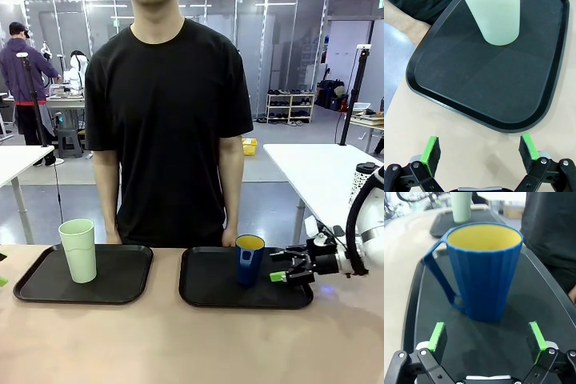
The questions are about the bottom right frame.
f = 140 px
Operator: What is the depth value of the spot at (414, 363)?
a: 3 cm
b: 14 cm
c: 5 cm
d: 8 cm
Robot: d
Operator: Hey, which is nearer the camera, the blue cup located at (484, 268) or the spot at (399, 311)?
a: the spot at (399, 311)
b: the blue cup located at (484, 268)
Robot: b
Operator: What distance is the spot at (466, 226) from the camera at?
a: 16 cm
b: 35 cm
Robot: a
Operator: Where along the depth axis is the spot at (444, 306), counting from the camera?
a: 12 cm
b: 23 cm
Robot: b
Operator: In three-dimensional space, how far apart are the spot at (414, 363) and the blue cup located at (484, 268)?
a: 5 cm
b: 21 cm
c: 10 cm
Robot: c
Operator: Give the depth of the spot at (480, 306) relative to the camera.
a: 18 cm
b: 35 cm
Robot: a
